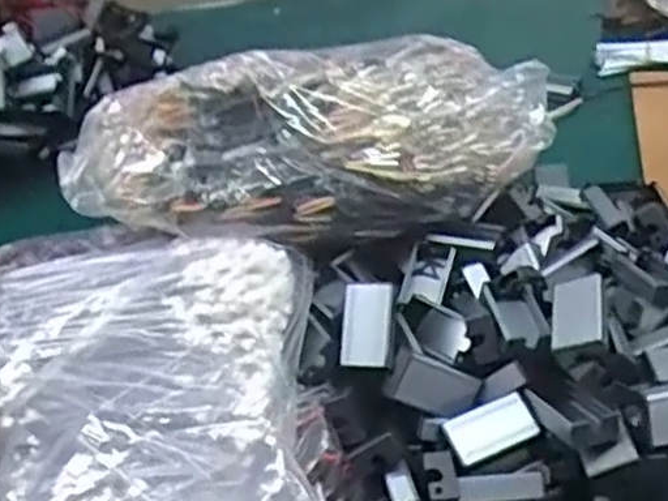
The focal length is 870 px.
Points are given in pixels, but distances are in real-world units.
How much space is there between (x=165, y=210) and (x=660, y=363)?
31.3 cm

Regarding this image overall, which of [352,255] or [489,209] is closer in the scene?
[352,255]

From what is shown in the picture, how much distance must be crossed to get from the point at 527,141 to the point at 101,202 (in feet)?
0.970

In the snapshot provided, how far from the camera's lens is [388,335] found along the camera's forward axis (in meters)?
0.505

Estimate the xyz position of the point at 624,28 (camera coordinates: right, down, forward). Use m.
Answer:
(0.323, -0.248, 0.949)

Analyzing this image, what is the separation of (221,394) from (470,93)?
0.247m

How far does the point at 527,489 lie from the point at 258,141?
0.886 ft

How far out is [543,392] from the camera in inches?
19.44

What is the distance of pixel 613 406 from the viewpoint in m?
0.474

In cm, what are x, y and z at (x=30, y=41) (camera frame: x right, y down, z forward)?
(-27.1, -18.7, 79.0)

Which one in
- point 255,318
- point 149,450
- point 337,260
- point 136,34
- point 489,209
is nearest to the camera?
point 149,450

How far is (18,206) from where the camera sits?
2.647 feet

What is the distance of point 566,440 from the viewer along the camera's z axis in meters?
0.457

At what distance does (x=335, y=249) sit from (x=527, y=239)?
130 millimetres

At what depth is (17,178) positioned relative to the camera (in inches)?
31.74

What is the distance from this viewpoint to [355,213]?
0.555 metres

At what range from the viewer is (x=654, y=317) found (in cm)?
52.7

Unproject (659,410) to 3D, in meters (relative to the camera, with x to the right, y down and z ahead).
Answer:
(0.172, 0.084, 0.450)

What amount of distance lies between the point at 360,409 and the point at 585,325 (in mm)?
141

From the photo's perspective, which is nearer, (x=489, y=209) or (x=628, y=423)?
(x=628, y=423)

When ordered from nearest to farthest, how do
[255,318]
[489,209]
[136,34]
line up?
[255,318] → [489,209] → [136,34]

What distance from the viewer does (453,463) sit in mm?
468

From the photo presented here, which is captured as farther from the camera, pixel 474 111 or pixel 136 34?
pixel 136 34
